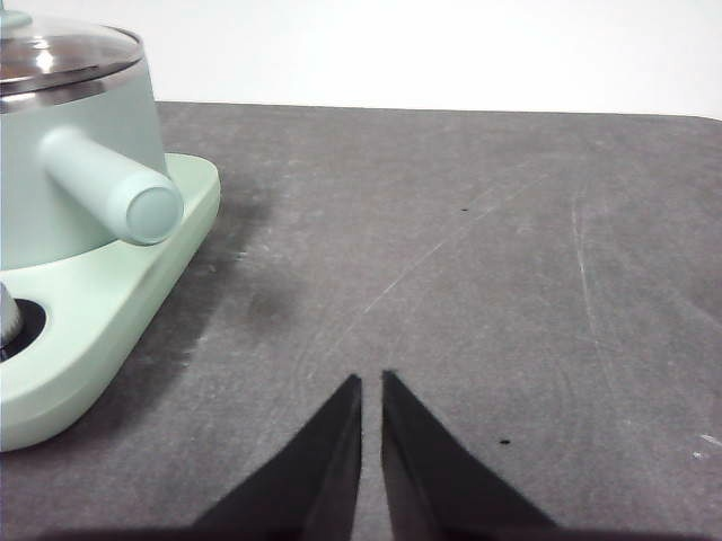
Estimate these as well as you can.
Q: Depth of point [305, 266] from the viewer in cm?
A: Looks like 37.1 centimeters.
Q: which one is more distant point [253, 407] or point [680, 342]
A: Farther: point [680, 342]
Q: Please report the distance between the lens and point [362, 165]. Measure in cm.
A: About 53.0 centimeters.
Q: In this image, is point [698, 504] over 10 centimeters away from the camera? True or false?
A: true
